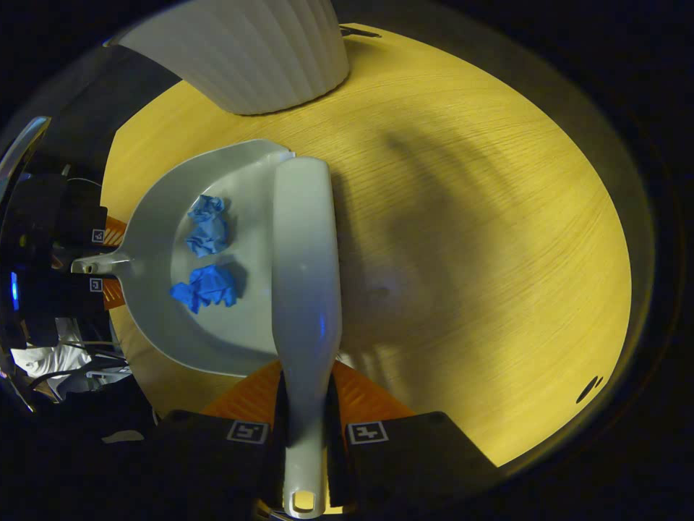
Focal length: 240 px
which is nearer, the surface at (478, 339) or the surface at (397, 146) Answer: the surface at (478, 339)
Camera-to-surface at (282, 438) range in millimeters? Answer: around 61 mm
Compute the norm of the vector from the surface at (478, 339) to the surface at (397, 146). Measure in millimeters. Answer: around 179 mm
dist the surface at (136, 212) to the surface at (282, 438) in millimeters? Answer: around 219 mm
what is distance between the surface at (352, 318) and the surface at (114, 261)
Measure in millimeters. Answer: around 221 mm
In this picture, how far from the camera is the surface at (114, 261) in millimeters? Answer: around 131 mm
